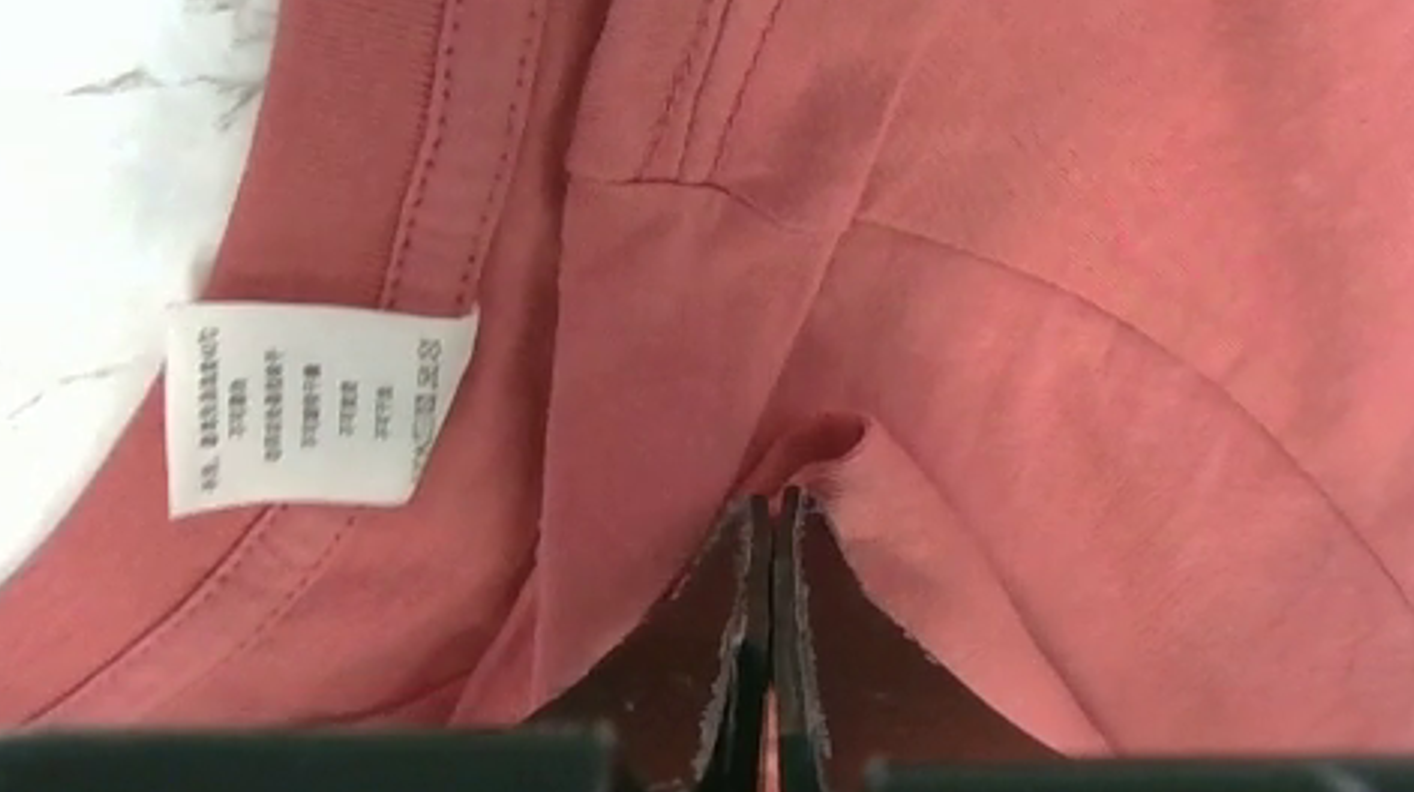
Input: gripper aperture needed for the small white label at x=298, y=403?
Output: approx. 3.2 cm
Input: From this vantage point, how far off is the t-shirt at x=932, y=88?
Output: approx. 15.0 cm
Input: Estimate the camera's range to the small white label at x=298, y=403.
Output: approx. 14.2 cm
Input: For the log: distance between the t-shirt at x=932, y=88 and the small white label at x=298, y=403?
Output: approx. 8.8 cm
